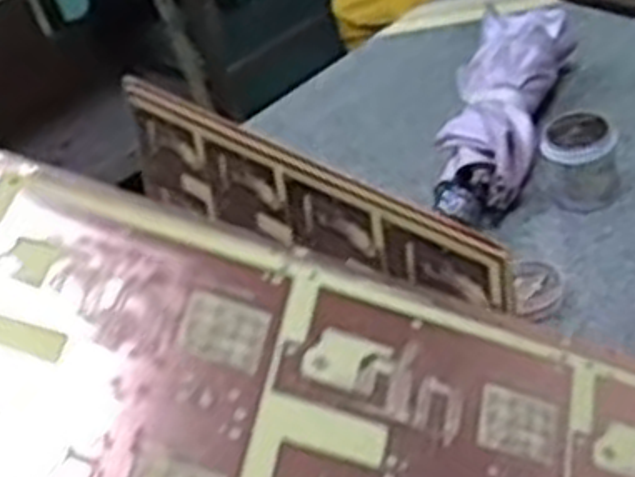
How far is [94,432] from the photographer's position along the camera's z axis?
0.414 metres

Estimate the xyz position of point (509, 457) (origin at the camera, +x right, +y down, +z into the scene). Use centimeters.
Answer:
(7.4, 8.5, 45.1)

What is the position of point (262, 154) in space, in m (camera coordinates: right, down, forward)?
(-0.045, -0.069, 0.962)

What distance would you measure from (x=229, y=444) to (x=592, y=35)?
2.603 ft

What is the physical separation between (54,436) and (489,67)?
68.9cm

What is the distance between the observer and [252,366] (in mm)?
446

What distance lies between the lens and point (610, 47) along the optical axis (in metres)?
1.099

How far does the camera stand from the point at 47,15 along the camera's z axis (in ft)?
7.810

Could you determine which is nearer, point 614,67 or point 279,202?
point 279,202

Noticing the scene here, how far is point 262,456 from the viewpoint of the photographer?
0.426 meters

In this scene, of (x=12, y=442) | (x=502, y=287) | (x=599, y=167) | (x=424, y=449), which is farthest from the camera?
(x=599, y=167)

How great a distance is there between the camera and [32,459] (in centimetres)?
40.4

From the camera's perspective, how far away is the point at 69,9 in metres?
2.483

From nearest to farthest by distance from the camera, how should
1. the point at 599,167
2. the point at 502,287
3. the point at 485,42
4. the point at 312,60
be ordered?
the point at 502,287 < the point at 599,167 < the point at 485,42 < the point at 312,60

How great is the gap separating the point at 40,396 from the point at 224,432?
6.6cm

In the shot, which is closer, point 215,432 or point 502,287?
point 215,432

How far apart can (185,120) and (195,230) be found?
590 millimetres

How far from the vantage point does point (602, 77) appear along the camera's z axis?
107.5cm

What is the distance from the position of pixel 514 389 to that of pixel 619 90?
65.2 centimetres

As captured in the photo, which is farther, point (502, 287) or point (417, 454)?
point (502, 287)

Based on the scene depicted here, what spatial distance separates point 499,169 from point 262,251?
0.479 m

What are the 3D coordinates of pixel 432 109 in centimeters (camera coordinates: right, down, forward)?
(10.8, -12.2, 109.4)

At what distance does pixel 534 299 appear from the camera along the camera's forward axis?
84.6cm
